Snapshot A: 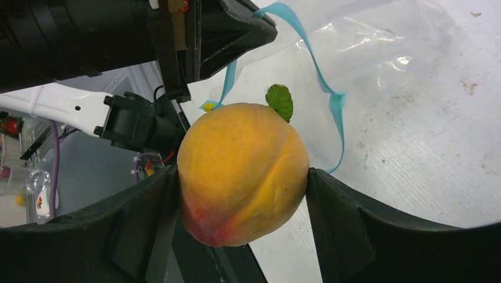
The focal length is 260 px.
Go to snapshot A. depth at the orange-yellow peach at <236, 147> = 120 millimeters
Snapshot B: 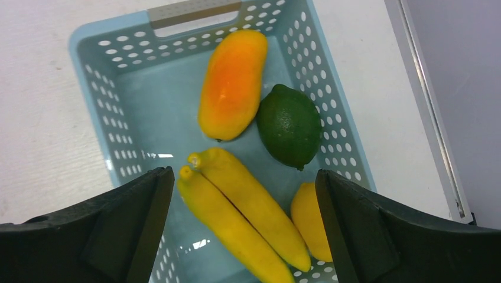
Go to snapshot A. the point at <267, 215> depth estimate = 125 millimeters
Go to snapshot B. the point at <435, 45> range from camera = 372 millimeters
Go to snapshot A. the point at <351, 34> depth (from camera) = 384 millimeters
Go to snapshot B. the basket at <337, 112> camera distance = 249 millimeters
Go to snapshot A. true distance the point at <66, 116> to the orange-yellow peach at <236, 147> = 335 millimeters
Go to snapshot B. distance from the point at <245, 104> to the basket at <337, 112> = 90 millimeters
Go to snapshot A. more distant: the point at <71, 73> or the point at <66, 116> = the point at <66, 116>
